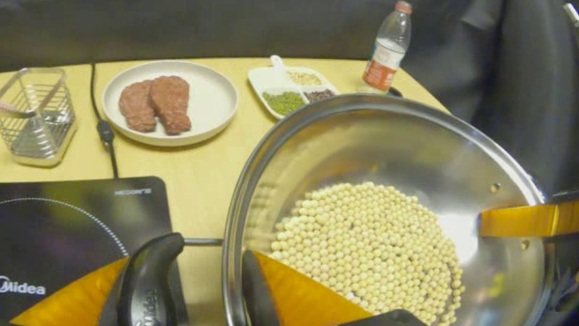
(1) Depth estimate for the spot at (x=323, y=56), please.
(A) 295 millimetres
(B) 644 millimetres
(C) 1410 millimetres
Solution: B
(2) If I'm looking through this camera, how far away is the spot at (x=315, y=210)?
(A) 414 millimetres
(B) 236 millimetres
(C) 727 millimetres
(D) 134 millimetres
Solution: B
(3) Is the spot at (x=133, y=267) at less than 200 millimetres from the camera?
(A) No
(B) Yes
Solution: B
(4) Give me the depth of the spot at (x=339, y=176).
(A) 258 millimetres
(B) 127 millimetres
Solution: A
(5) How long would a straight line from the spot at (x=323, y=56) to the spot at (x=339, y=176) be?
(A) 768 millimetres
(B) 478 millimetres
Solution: B
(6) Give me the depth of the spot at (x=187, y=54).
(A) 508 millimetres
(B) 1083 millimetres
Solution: A
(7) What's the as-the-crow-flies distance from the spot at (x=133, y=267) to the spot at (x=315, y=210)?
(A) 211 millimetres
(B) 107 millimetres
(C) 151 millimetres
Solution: C
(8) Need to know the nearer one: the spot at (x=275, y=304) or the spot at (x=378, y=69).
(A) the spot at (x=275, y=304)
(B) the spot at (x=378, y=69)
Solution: A
